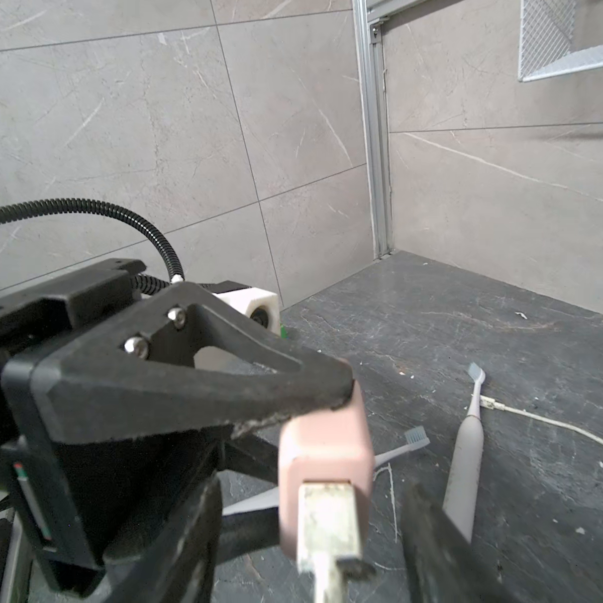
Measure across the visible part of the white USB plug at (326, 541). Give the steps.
Real size ≈ 1.5 cm
Opposite edges: (297, 541), (362, 543)
Apparent size = √((362 − 297)² + (543 − 541)²) = 65 px
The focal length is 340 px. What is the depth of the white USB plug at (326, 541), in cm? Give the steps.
Depth = focal length × real size ÷ apparent size = 340 × 1.5 ÷ 65 = 7.8 cm
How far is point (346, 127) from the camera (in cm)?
68.6
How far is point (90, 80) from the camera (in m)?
0.448
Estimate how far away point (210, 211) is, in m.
0.588
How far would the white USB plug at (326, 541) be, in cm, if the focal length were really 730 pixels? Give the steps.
Depth = focal length × real size ÷ apparent size = 730 × 1.5 ÷ 65 = 16.8 cm
